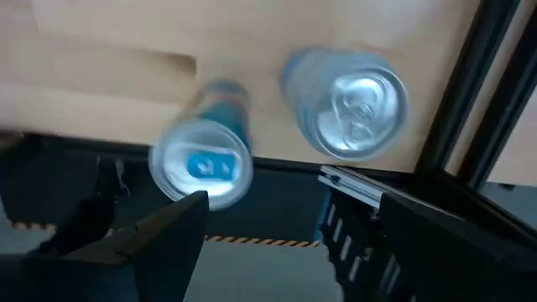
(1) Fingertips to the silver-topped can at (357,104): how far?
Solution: Approximately 7.4 cm.
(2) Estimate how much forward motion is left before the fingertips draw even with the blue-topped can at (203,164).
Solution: Looks like 4.0 cm.
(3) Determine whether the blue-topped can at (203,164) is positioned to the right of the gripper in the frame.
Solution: No
